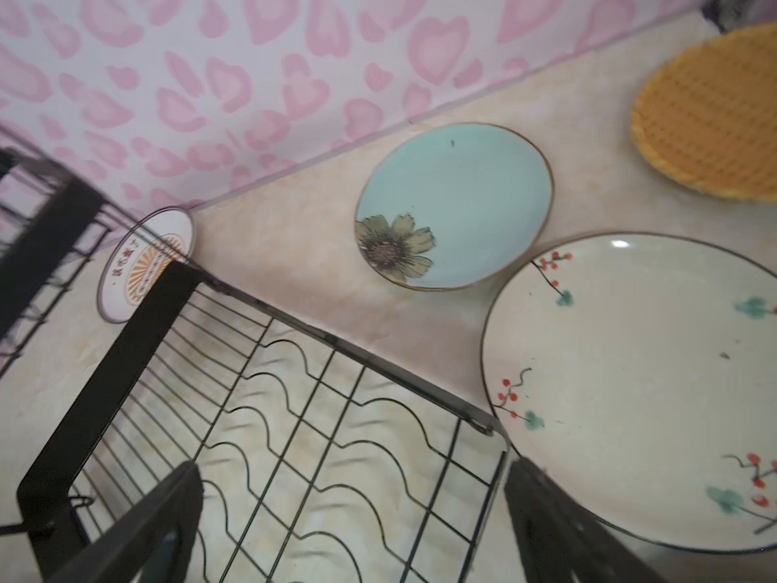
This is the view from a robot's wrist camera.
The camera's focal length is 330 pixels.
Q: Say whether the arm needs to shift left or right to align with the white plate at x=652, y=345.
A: Right.
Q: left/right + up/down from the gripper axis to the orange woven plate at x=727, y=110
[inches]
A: Right: 12.5 inches, then up: 3.7 inches.
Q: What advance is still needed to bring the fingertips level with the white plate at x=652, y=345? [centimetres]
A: Approximately 12.9 centimetres.
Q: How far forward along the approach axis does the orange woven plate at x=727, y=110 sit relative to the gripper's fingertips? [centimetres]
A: Approximately 24.3 centimetres.
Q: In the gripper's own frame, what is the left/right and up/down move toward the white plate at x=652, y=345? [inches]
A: Right: 8.6 inches, then down: 1.9 inches.
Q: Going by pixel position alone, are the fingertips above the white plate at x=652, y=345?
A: No.
